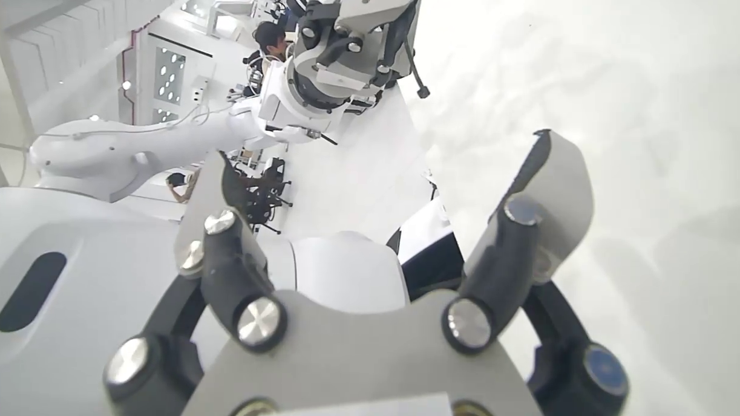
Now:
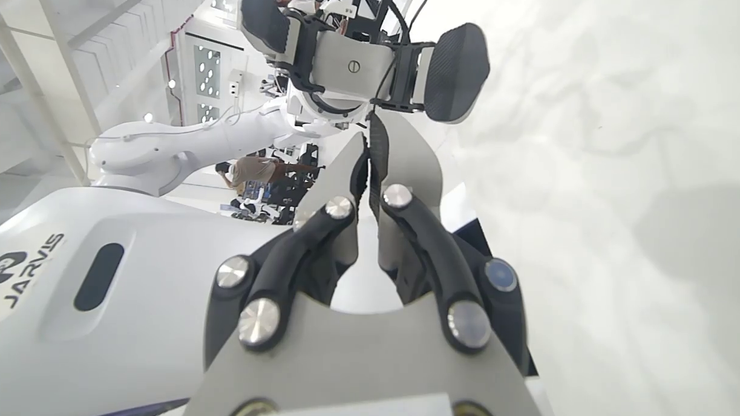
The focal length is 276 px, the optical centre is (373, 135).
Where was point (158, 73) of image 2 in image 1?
[111, 72]
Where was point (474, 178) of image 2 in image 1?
[452, 192]
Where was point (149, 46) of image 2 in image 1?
[105, 43]
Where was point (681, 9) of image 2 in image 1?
[635, 49]
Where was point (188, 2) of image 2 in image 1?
[155, 2]
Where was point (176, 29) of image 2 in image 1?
[138, 28]
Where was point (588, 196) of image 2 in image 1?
hidden
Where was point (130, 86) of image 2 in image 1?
[75, 84]
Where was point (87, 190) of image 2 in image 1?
[25, 192]
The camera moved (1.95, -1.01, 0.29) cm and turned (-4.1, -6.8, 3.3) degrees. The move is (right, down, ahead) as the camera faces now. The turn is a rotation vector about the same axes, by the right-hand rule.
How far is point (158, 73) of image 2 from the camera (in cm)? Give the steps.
In image 1: (111, 72)
Lens distortion: too large to triangulate
Depth by eye ≈ 497.6 cm
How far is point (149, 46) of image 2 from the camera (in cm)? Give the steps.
In image 1: (105, 43)
Lens distortion: too large to triangulate
Depth by eye ≈ 444.3 cm
